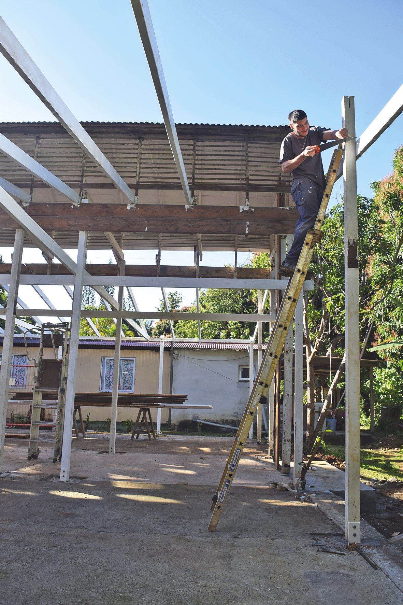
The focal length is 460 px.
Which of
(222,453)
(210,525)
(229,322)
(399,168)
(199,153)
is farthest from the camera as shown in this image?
(229,322)

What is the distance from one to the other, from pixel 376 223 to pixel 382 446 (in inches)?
233

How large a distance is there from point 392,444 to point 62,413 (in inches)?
341

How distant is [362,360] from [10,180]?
9884mm

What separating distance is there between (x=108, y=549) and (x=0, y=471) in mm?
3579

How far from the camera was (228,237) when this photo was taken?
32.4 feet

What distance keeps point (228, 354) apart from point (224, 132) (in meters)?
10.7

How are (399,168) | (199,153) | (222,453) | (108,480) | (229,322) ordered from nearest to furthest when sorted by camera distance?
(108,480)
(199,153)
(222,453)
(399,168)
(229,322)

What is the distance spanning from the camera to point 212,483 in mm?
6379

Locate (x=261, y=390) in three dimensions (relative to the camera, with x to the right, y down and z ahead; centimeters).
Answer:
(50, 74, 381)

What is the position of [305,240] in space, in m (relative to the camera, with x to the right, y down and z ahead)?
(0.89, -0.54, 3.94)

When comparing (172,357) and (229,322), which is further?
(229,322)

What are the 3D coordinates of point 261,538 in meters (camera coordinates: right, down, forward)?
(0.51, 1.99, 3.87)

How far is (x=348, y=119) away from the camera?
4.09 metres

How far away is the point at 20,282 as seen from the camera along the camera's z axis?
7113mm

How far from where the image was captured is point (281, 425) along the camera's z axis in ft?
44.7

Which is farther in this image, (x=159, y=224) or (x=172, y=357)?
(x=172, y=357)

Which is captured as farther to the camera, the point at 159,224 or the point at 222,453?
the point at 222,453

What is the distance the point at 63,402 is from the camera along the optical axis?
8.16 m

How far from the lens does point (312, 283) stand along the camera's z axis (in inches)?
271

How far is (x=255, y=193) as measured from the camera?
8883 mm

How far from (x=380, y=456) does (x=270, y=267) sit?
17.1 ft

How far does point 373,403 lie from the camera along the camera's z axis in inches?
555
